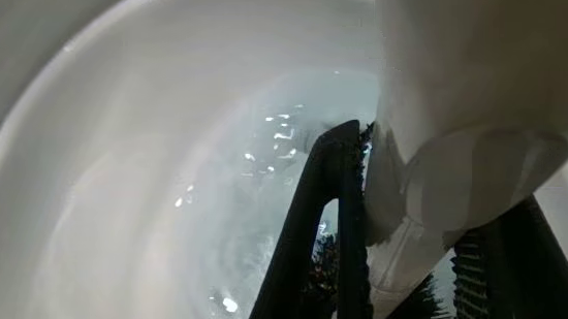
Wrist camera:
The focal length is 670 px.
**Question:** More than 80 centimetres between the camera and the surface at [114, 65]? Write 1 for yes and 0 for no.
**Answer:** 0

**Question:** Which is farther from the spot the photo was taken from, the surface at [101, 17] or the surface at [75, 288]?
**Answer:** The surface at [75, 288]

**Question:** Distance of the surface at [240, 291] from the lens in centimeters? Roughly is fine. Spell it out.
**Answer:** Thirty-nine centimetres

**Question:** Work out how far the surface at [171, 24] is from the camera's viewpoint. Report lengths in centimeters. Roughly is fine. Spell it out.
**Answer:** Thirty-two centimetres

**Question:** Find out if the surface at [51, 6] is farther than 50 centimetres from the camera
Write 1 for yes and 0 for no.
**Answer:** 0

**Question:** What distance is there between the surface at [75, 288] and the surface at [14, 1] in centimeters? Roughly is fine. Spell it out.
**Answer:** Seventeen centimetres

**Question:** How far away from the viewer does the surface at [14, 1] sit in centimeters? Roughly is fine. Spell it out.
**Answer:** Twenty-six centimetres

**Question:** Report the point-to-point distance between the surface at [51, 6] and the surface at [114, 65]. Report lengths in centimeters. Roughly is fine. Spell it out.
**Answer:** Six centimetres

